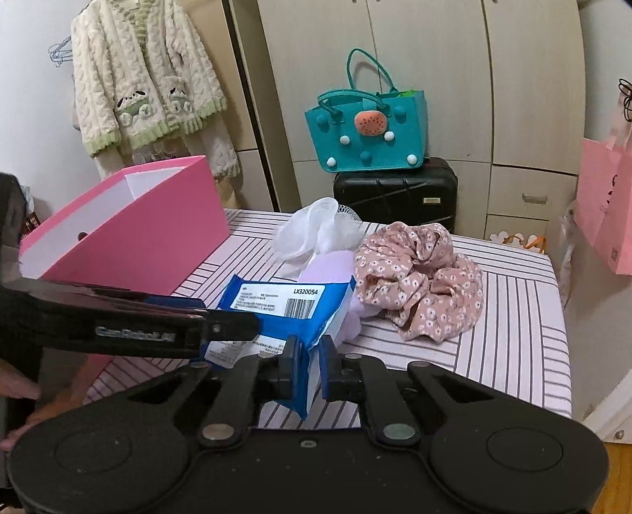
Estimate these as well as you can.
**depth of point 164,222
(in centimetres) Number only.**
28.1

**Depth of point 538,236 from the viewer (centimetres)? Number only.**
90.6

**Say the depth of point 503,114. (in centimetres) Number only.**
73.5

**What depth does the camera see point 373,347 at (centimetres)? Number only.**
21.2

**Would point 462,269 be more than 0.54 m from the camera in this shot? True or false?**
False

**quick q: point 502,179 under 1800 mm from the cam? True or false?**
True

